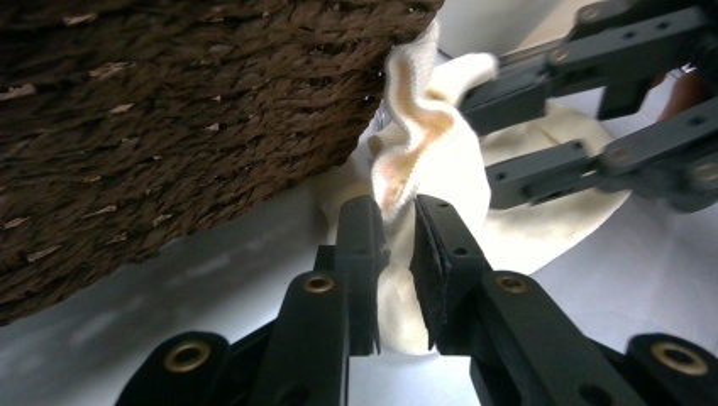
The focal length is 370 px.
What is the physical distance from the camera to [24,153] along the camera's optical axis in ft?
0.19

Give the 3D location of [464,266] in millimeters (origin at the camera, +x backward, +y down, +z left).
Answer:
(-72, 12, -20)

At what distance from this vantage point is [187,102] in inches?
2.78

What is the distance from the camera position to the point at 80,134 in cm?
6.1

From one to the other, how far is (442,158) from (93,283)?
0.332 feet

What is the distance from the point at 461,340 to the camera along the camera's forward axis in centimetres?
7.6

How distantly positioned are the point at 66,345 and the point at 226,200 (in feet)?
0.18

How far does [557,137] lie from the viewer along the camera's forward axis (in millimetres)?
181

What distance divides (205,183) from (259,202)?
0.03m

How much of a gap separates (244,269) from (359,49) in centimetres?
7.8

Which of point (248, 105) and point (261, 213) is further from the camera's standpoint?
point (261, 213)

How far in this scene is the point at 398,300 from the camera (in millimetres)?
100

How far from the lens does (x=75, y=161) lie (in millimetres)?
67

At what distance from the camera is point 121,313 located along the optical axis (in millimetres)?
105

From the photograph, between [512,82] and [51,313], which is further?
[512,82]

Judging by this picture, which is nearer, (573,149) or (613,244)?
(573,149)

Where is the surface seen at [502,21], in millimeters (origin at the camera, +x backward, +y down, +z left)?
(-184, -92, -72)

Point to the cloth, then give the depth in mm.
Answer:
(432, 159), 99 mm
